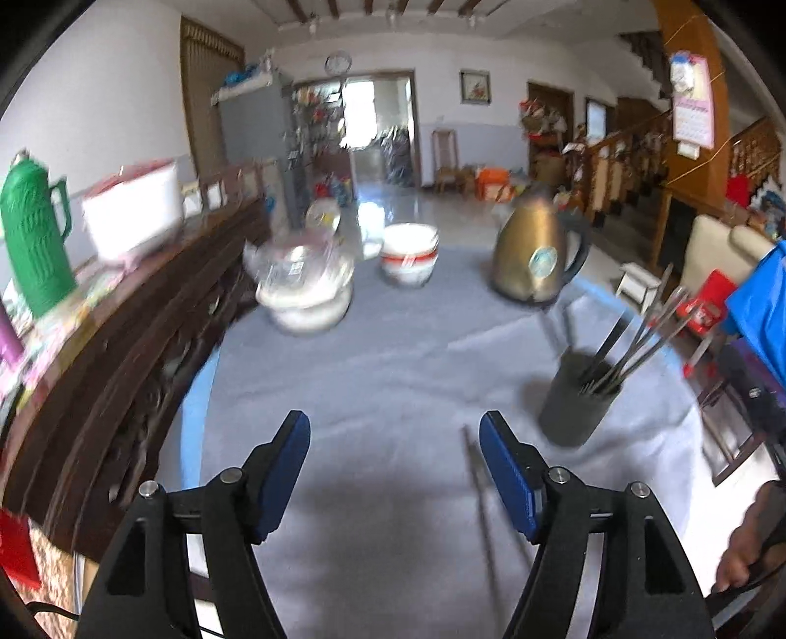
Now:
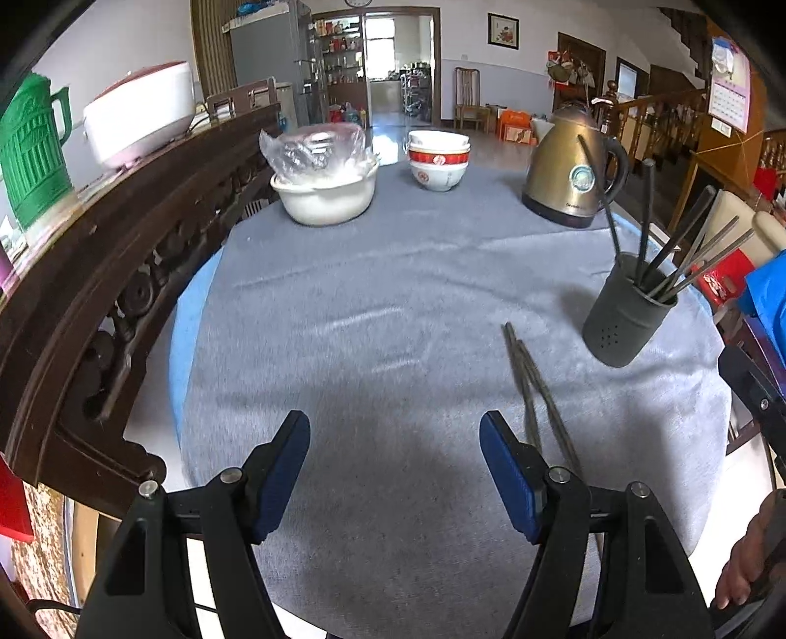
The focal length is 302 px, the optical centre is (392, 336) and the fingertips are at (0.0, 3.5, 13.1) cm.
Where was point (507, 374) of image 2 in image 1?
[462, 475]
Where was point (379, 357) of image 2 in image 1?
[357, 463]
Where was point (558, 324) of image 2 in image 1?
[516, 417]
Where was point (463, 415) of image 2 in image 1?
[428, 510]
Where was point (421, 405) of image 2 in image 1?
[394, 502]
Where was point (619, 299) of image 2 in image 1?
[566, 395]
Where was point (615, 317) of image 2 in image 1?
[562, 412]
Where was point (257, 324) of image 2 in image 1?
[253, 433]
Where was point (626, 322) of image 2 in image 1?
[572, 415]
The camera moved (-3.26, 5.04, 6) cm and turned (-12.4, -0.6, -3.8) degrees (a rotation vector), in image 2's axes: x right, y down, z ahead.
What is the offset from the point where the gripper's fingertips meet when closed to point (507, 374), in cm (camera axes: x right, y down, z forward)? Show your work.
In image 1: (462, 475)
Lens distortion: small
Without the rotation = (462, 475) rotated by (12.4, 0.6, 3.8) degrees = (454, 406)
Shift in x = 454 - 507 = -53 px
Pixels from centre = 454 - 392 = 62 px
Depth = (focal length * move right - pixels from centre * move ahead) / shift = (302 * (-3.26) - 62 * 6) / (-53) = (-984.52 - 372) / (-53) = -1356.52 / (-53) = 25.6 cm
Right of the camera: about 10.4 cm
Down from the camera: about 3.4 cm
Offset = (right, down, depth) - fingertips = (10.4, 3.4, 25.6) - (0.0, 3.5, 13.1) = (10.4, -0.1, 12.5) cm
Between the fingers? no
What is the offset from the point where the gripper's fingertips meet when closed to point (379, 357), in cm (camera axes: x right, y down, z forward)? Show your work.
In image 1: (357, 463)
Lens distortion: too large to triangulate
Depth by eye: about 28.6 cm
Right of the camera = (x - centre x) * depth / focal length = (379 - 392) * 28.6 / 302 = -1.2 cm
Down from the camera = (y - centre y) * depth / focal length = (357 - 336) * 28.6 / 302 = 2.0 cm
Offset = (right, down, depth) - fingertips = (-1.2, 2.0, 28.6) - (0.0, 3.5, 13.1) = (-1.2, -1.5, 15.5) cm
Between the fingers? no
